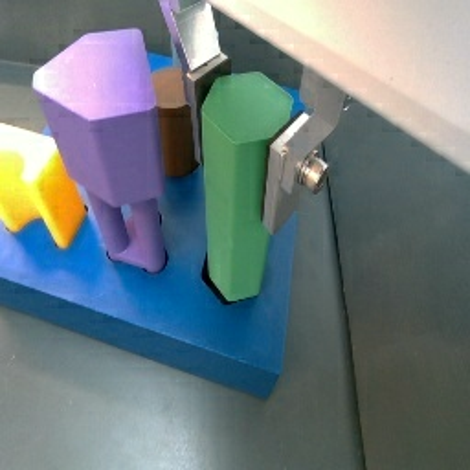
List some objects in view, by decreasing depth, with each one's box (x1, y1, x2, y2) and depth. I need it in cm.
brown cylinder: [152, 68, 198, 176], 20.0 cm
blue board: [0, 169, 296, 397], 18.5 cm
yellow plastic block: [0, 123, 86, 248], 16.6 cm
purple plastic block: [33, 29, 165, 272], 11.9 cm

